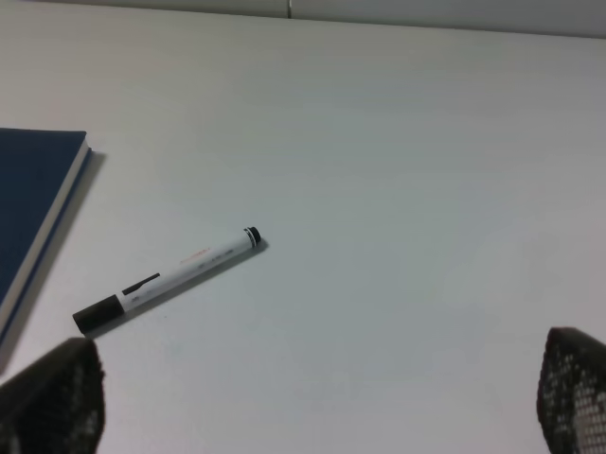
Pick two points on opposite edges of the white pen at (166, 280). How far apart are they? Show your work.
Actual span ≈ 14.2 cm
Opposite edges: (77, 325), (259, 234)
Span in the image = √((259 − 77)² + (325 − 234)²) = 203 px
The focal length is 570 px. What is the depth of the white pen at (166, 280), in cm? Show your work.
Distance = focal length × actual span / span in the image = 570 × 14.2 / 203 = 39.9 cm
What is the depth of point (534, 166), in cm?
50.3
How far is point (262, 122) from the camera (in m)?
0.54
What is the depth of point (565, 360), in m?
0.11
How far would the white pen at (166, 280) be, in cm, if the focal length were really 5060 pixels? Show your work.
Distance = focal length × actual span / span in the image = 5060 × 14.2 / 203 = 354.0 cm
